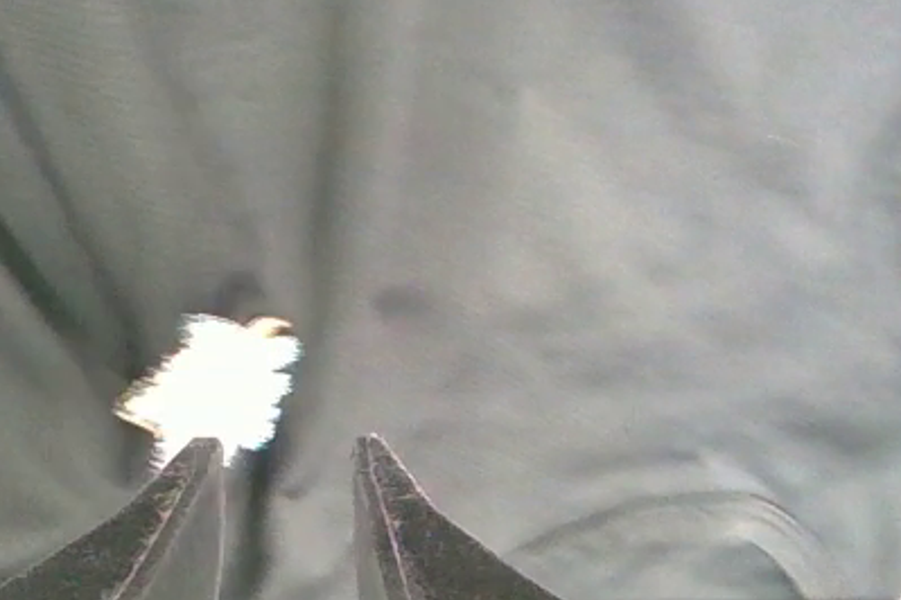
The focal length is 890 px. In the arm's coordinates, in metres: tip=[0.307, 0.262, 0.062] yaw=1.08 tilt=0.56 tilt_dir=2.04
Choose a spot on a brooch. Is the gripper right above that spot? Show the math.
Brooch: at (208, 384)
Going straight down, the gripper lands at: (221, 352)
Offset right in the image ≈ -0.003 m
Offset up in the image ≈ -0.007 m
Image right, in the arm's axes = (cos(yaw), sin(yaw)) = (cos(1.08), sin(1.08)) = (0.471, 0.882)
Image up, in the arm's axes = (-sin(yaw), cos(yaw)) = (-0.882, 0.471)
Move = offset right * image right + offset up * image up = -0.003 * (0.471, 0.882) + (-0.007) * (-0.882, 0.471) = (0.005, -0.006) m
Target = tip + move = (0.307, 0.262) + (0.005, -0.006) = (0.312, 0.256) m
Length of the move = sqrt(0.005^2 + (-0.006)^2) = 0.008 m
Lined up (within 0.02 m)? 0.008 < 0.02, so yes
